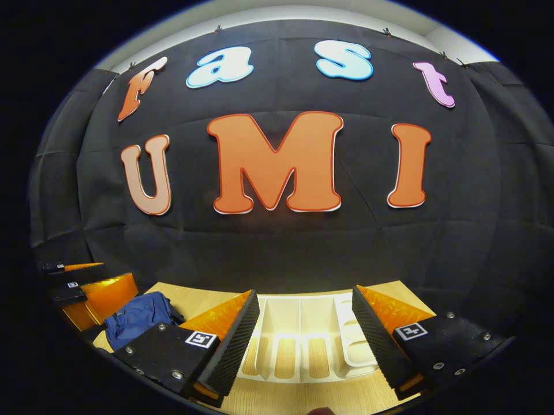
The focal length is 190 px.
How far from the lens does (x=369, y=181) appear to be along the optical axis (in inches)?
18.21

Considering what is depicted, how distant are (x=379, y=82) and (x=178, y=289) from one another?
1.11 metres

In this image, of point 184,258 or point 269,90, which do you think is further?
point 184,258

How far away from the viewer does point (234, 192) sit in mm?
487

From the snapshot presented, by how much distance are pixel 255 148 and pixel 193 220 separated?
0.31 m

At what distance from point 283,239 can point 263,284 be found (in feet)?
0.67

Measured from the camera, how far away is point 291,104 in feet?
1.36

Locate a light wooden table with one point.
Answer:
(295, 397)

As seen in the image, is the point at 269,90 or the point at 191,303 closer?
the point at 269,90

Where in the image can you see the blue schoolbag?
(138, 316)

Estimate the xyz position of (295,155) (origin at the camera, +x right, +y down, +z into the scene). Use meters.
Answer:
(0.043, -0.149, 0.447)

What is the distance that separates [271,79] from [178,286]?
91.4 centimetres

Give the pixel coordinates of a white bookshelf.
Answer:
[301, 339]

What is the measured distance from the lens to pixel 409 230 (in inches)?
19.10

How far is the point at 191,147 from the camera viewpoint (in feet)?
1.56

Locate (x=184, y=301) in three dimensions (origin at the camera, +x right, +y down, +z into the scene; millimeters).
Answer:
(-375, 410, 571)

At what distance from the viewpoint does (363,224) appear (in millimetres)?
491

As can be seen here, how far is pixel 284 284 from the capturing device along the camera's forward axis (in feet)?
1.82

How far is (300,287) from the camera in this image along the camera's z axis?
557 millimetres
